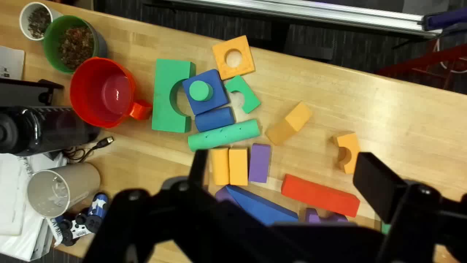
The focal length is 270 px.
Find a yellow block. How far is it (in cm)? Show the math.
Position in the image: (238, 167)
Edges: (238, 148), (238, 185)
Apparent size = 185 − 148 = 37 px
Real size ≈ 6.3 cm
Distance from the camera = focal length × real size / apparent size = 270 × 6.3 / 37 = 46.0 cm
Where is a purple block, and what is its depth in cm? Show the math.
Position in the image: (260, 162)
Edges: (257, 182), (261, 144)
Apparent size = √((261 − 257)² + (182 − 144)²) = 38 px
Real size ≈ 6.4 cm
Distance from the camera = focal length × real size / apparent size = 270 × 6.4 / 38 = 45.5 cm
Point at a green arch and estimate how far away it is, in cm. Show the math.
Position in the image: (169, 94)
Edges: (170, 132), (176, 60)
Apparent size = √((176 − 170)² + (132 − 60)²) = 72 px
Real size ≈ 12.1 cm
Distance from the camera = focal length × real size / apparent size = 270 × 12.1 / 72 = 45.4 cm
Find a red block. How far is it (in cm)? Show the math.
Position in the image: (320, 195)
Edges: (282, 184), (358, 208)
Apparent size = √((358 − 282)² + (208 − 184)²) = 80 px
Real size ≈ 12.3 cm
Distance from the camera = focal length × real size / apparent size = 270 × 12.3 / 80 = 41.5 cm
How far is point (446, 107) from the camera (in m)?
0.412
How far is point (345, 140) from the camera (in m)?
0.415
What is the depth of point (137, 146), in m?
0.499
